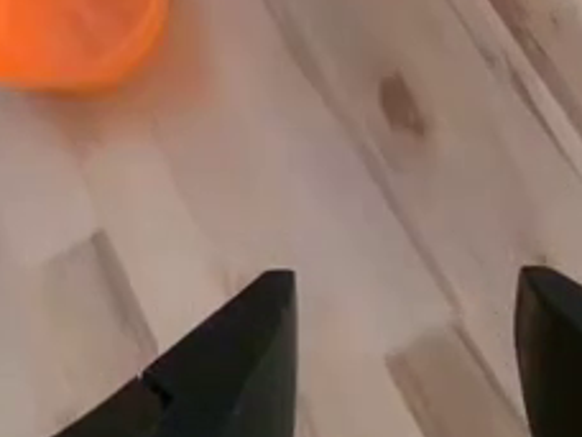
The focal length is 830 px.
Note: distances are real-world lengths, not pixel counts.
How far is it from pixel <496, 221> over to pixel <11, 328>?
~0.239 m
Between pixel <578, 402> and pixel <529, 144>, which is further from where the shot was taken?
Pixel <529, 144>
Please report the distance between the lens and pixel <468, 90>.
~0.399 m
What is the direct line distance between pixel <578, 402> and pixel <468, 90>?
~0.331 m
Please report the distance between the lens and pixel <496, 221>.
~0.385 m
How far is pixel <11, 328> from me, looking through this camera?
~0.412 m
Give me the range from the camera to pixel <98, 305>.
~0.407 m
